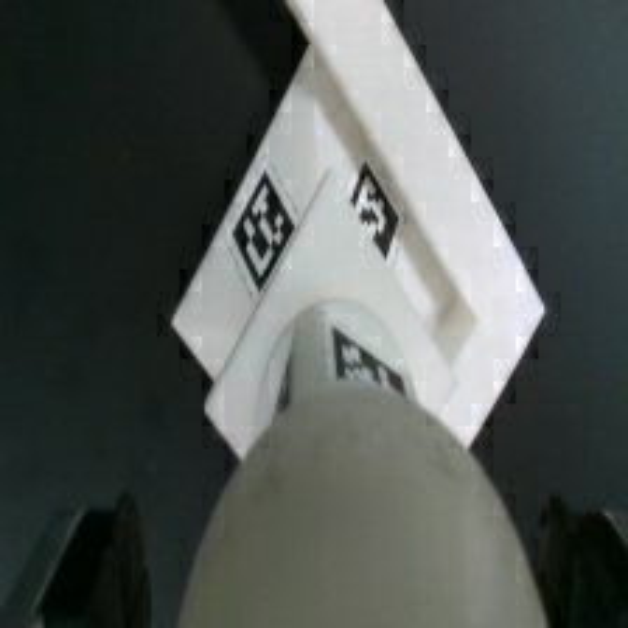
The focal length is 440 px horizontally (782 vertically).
- the spot at (514, 430) range from camera: 0.22 m
- the spot at (242, 96) observed depth: 0.18 m
- estimated 3D distance, the spot at (149, 567) to the spot at (124, 326): 0.07 m
- d(the spot at (278, 228), the spot at (514, 430)): 0.13 m
- the spot at (124, 326) z distance from camera: 0.19 m
